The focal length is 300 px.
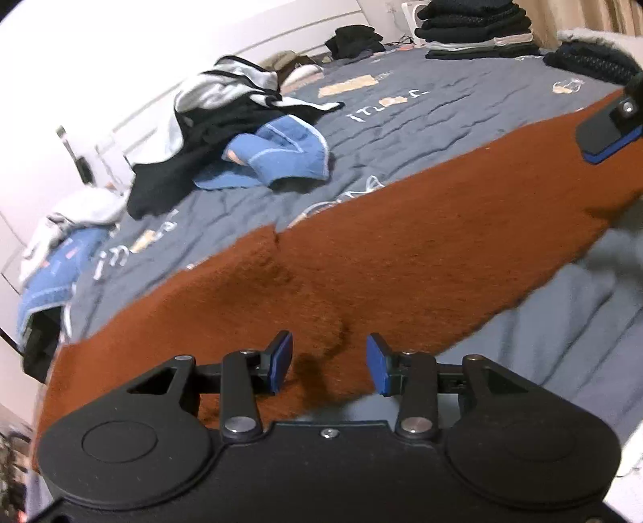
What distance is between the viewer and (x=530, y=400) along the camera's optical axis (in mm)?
61

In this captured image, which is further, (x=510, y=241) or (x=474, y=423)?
(x=510, y=241)

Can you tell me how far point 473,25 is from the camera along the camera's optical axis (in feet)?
1.904

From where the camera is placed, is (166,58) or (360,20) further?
(360,20)

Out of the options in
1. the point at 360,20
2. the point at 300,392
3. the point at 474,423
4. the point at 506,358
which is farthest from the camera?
the point at 360,20

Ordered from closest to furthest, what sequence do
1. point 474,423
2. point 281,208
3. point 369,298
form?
point 474,423 < point 369,298 < point 281,208

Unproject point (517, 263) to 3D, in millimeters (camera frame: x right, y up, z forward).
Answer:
(124, 2, 171)

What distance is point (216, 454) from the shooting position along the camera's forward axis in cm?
5.2

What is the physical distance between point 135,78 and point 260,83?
4.385 ft

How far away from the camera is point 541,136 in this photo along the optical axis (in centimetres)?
25.9

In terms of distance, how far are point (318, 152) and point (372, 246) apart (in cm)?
18.9

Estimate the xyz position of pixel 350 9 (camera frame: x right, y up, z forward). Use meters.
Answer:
(0.134, 1.664, 1.421)

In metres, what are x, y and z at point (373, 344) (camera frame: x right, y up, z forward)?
(0.018, -0.033, 0.121)

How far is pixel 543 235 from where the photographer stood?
0.175m

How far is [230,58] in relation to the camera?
1.819ft

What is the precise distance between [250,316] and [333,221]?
4.56 inches

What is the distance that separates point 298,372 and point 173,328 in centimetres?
12.1

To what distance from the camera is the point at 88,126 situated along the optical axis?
48.13 inches

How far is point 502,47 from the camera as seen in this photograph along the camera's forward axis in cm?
57.7

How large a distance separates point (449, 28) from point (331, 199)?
841 millimetres

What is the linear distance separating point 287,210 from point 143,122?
1.633 meters

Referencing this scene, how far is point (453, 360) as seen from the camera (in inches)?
6.08

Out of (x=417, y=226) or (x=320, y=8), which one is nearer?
(x=417, y=226)
